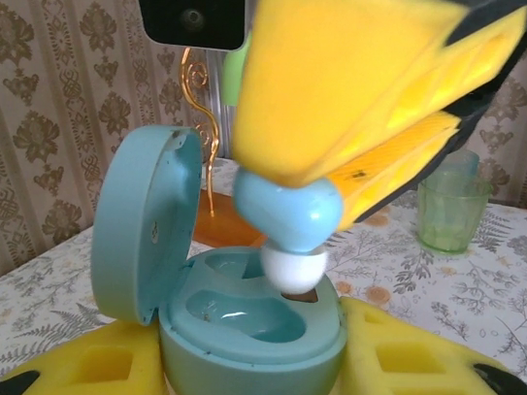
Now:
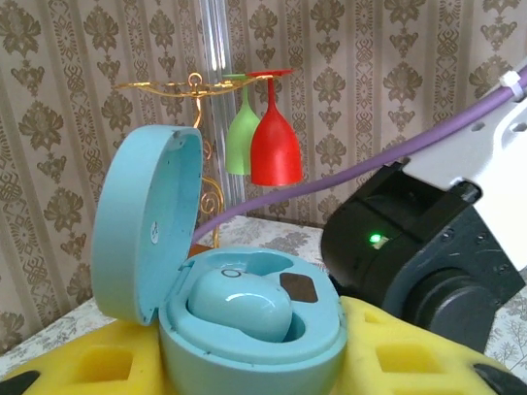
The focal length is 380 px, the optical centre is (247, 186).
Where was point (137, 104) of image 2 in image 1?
[121, 23]
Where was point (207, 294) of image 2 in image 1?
moved
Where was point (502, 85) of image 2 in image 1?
moved
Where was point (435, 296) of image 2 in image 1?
moved
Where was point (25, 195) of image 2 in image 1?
out of view
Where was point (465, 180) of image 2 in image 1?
out of view
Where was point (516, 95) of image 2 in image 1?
moved
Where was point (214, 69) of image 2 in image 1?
out of view
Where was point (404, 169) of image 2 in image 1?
moved
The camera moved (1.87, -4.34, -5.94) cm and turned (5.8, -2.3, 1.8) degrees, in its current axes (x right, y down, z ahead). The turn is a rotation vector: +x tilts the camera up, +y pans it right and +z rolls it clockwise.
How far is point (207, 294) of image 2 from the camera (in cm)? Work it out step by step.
Same point in image 1: it moved, so can't triangulate
Depth by eye ≈ 7.3 cm
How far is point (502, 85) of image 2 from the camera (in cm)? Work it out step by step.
Same point in image 1: it moved, so can't triangulate
Depth by eye ≈ 18.2 cm
